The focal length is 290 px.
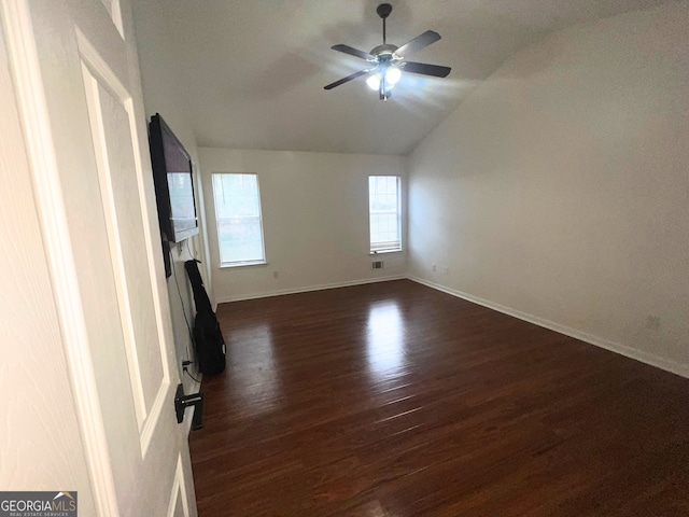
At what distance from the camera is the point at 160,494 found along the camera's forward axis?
637 millimetres

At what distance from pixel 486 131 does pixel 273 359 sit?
3838 millimetres

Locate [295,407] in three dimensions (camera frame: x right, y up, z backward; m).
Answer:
(-0.36, -1.10, -2.12)

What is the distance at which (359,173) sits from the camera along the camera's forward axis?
5.19m

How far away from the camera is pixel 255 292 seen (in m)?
4.82

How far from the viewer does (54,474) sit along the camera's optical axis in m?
0.33

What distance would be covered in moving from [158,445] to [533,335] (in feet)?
11.6

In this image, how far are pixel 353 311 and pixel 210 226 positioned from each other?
255 centimetres

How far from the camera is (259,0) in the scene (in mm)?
2285

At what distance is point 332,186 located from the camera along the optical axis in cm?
504

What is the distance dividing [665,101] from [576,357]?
2.23 meters

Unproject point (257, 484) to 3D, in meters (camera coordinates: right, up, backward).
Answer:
(-0.46, -1.21, -1.54)

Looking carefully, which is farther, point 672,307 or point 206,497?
point 672,307

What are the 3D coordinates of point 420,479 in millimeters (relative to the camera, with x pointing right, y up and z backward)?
(405, -1180, -1537)

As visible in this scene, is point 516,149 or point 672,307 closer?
point 672,307

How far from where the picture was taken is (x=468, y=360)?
2693 millimetres

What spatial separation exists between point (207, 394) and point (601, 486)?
2.56 metres

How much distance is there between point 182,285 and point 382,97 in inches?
92.9

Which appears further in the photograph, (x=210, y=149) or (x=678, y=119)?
(x=210, y=149)

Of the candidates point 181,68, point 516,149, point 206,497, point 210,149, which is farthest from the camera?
point 210,149

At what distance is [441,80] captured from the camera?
3.56 meters

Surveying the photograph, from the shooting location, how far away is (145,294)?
2.25ft

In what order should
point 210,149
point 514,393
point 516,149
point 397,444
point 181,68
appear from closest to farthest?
point 397,444, point 514,393, point 181,68, point 516,149, point 210,149
